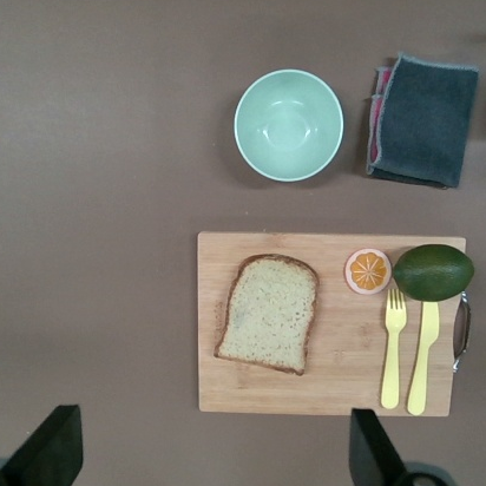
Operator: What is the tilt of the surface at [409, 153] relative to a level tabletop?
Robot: About 26 deg
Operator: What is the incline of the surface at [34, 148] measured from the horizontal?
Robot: About 0 deg
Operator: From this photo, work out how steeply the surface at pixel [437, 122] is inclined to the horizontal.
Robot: About 5 deg
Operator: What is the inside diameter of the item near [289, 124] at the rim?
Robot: About 4 inches
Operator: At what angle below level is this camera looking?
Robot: About 82 deg
